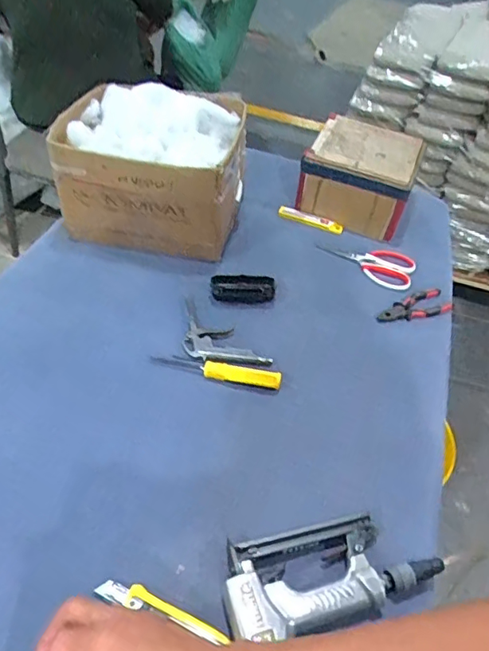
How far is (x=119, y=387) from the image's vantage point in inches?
29.82

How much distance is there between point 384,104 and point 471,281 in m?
0.744

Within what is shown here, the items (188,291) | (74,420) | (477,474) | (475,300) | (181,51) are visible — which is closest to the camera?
(74,420)

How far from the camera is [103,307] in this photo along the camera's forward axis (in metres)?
0.830

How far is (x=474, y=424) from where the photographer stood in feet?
5.751

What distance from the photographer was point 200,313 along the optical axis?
0.859 metres

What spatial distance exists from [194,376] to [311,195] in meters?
0.535

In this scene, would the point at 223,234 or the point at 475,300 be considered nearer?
the point at 223,234

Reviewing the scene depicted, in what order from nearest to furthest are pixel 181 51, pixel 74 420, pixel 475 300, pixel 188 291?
1. pixel 74 420
2. pixel 188 291
3. pixel 475 300
4. pixel 181 51

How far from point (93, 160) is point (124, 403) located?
39.3cm

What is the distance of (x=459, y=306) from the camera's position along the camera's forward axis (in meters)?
2.002

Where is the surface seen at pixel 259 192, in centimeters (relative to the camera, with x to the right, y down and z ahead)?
(3.9, -35.0, 135.2)

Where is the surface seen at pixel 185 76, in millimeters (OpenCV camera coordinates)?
(-268, -1126, 2317)

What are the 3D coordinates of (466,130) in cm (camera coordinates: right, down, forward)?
(74.0, -65.2, 170.9)

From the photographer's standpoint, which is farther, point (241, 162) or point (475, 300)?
point (475, 300)

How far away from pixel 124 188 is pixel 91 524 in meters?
0.522

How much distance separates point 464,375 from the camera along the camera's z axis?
187.6 cm

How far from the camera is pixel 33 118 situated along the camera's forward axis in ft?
6.090

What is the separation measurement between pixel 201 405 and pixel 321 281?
352mm

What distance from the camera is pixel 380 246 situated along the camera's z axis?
3.375ft

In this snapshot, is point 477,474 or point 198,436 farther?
point 477,474

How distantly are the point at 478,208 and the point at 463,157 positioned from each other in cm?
18.6

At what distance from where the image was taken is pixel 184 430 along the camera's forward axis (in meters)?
0.745
